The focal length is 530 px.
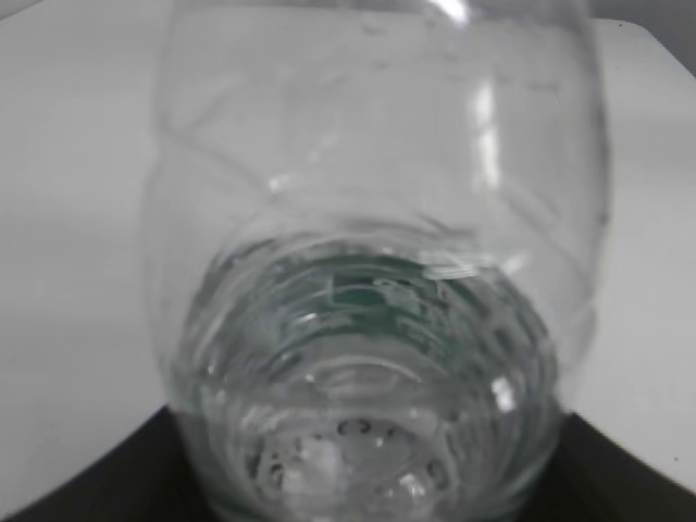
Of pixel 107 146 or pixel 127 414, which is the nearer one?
pixel 127 414

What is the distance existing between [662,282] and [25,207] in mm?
287

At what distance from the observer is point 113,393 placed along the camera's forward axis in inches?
6.88

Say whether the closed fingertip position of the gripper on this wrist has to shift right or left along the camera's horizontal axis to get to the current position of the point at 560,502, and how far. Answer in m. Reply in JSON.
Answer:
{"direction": "right", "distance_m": 0.029}

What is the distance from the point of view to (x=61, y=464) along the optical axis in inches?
6.01

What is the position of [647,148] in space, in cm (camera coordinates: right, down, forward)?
(18.2, -5.7, 32.8)

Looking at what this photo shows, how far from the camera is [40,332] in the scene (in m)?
0.191

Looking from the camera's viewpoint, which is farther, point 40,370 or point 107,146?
point 107,146

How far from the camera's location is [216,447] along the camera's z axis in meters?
0.103

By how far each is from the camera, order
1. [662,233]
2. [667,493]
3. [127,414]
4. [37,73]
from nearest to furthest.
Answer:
[667,493] → [127,414] → [662,233] → [37,73]

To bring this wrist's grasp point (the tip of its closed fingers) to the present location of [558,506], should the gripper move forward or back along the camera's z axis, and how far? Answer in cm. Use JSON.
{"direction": "back", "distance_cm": 3.9}

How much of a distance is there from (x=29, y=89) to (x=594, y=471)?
378 millimetres

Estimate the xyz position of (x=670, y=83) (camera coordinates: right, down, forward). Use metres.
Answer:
(0.241, -0.120, 0.404)

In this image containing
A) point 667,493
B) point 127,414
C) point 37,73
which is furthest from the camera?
point 37,73

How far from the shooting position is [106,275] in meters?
0.219

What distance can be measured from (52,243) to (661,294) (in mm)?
260

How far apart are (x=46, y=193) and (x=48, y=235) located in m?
0.035

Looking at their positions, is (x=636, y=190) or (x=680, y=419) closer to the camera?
(x=680, y=419)

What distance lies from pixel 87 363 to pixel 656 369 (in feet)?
0.665

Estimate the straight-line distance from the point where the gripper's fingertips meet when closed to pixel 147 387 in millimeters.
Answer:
91

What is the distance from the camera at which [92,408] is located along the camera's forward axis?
17.0cm

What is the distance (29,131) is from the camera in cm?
30.2

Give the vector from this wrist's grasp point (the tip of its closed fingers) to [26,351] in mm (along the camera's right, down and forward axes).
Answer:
(-112, 2, 64)

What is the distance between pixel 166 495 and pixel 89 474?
0.011 meters

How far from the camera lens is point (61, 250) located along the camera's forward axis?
0.227 meters

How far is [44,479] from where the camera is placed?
0.148 metres

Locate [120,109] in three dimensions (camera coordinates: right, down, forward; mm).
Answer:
(-141, -83, 333)
